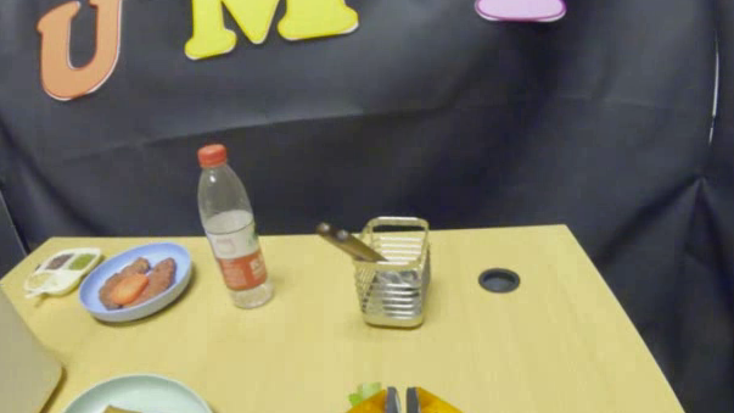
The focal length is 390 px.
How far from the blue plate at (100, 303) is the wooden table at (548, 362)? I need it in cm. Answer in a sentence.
distance from the wooden table at (548, 362) to the blue plate at (100, 303) is roughly 63 centimeters

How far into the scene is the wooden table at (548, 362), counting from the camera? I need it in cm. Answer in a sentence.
The wooden table at (548, 362) lies at roughly 33 centimeters from the camera.

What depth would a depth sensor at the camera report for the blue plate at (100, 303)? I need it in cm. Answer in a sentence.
The distance from the camera to the blue plate at (100, 303) is 49 centimeters.

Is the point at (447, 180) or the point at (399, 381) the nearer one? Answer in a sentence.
Looking at the point at (447, 180) and the point at (399, 381), what sits nearer the lens is the point at (399, 381).

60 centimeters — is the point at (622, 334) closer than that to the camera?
yes

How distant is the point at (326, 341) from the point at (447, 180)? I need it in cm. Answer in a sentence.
The distance from the point at (447, 180) to the point at (326, 341) is 46 centimeters.

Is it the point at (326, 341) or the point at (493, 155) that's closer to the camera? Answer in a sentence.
Between the point at (326, 341) and the point at (493, 155), the one more in the foreground is the point at (326, 341).

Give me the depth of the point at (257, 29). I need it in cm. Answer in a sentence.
The point at (257, 29) has a depth from the camera of 67 centimeters.

